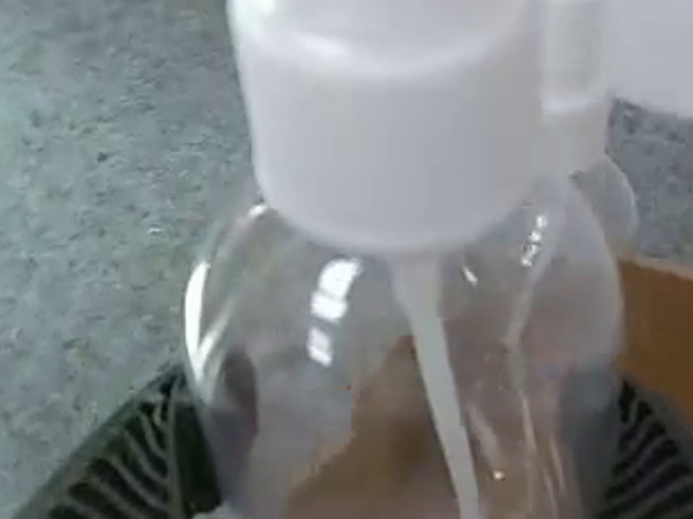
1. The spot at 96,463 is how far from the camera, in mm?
101 mm
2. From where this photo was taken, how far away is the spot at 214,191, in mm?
368 mm
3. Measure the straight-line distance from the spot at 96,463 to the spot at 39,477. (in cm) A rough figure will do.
20 cm
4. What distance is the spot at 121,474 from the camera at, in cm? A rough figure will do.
10 cm
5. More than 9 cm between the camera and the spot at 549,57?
Yes
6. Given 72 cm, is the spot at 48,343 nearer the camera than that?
Yes
